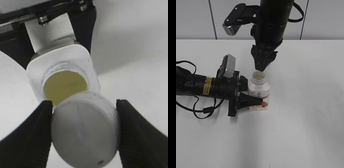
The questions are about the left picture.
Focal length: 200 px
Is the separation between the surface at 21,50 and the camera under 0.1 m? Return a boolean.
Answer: false
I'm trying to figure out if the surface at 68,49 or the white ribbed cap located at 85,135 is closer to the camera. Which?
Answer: the white ribbed cap located at 85,135
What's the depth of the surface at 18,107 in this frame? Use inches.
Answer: 11.0 in
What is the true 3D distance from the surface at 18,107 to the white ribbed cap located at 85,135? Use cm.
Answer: 19.6 cm
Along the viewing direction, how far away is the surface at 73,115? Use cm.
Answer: 10.4 cm
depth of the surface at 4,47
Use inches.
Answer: 6.8 in
